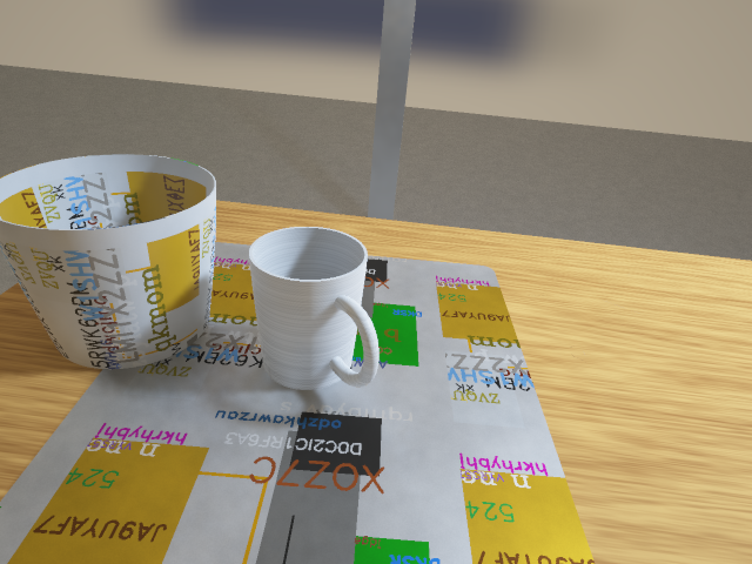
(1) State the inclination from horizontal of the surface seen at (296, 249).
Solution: 87 deg
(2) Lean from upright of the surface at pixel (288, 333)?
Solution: 4 deg
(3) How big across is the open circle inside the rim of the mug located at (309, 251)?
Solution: 7.8 cm
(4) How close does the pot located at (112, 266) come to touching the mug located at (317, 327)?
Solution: 3.9 cm
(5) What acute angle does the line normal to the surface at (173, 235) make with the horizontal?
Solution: 4 deg
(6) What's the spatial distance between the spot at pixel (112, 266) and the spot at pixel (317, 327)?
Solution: 13.6 cm
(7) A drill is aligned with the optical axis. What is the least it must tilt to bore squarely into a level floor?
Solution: 59 deg
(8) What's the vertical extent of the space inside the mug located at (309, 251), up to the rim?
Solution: 9.2 cm
